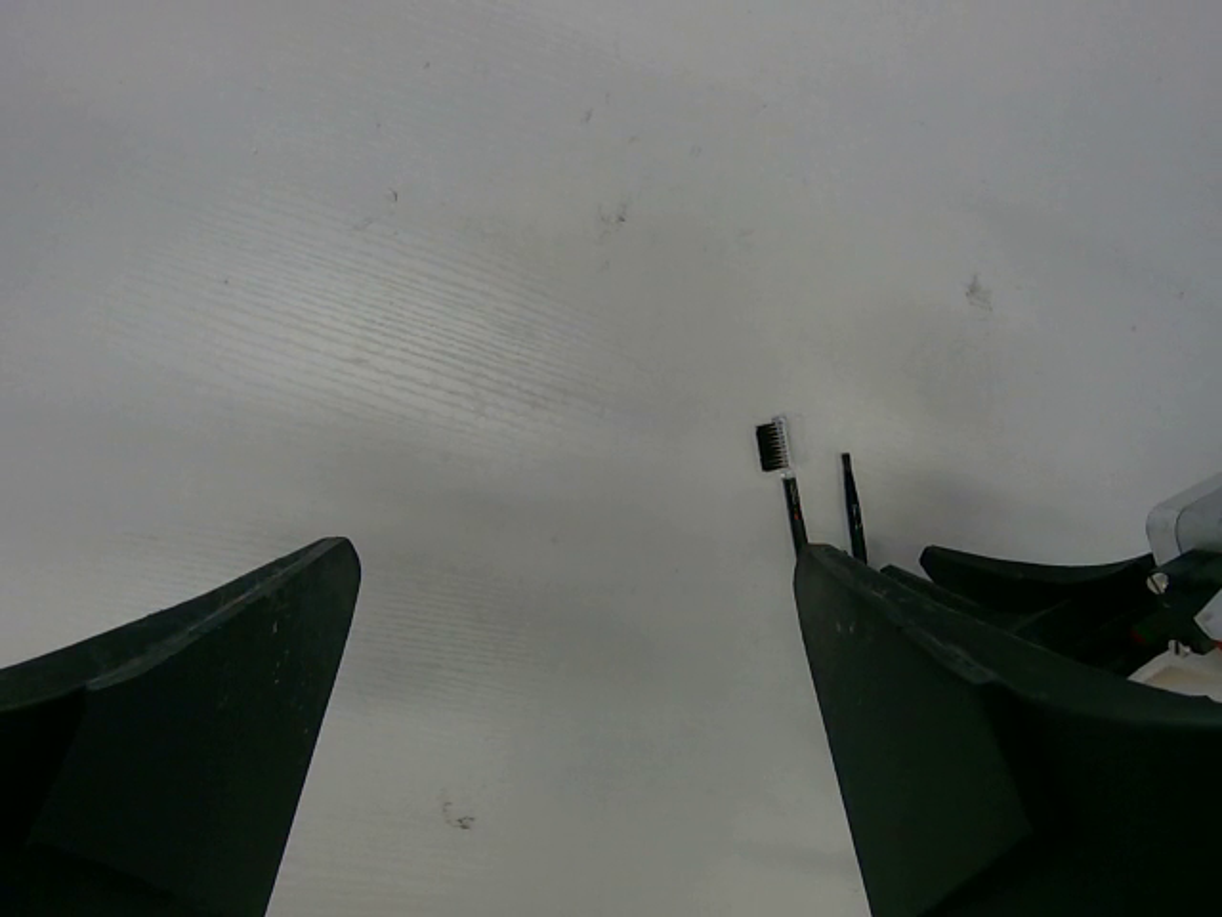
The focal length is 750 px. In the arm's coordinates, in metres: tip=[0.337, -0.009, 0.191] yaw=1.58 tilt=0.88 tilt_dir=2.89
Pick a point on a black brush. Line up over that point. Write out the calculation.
Black brush: at (770, 434)
Going straight down, the gripper lands at: (467, 494)
Error right in the picture ≈ 0.139 m
Error up in the picture ≈ 0.027 m
Picture right, in the arm's axes = (cos(yaw), sin(yaw)) = (cos(1.58), sin(1.58)) = (-0.009, 1.000)
Picture up, in the arm's axes = (-sin(yaw), cos(yaw)) = (-1.000, -0.009)
Move = error right × picture right + error up × picture up = 0.139 × (-0.009, 1.000) + 0.027 × (-1.000, -0.009) = (-0.028, 0.139) m
New position = tip + move = (0.337, -0.009) + (-0.028, 0.139) = (0.309, 0.130) m
Distance to move = √((-0.028)² + 0.139²) = 0.142 m
Already lined up (within 0.02 m)? 0.142 ≥ 0.02, so no
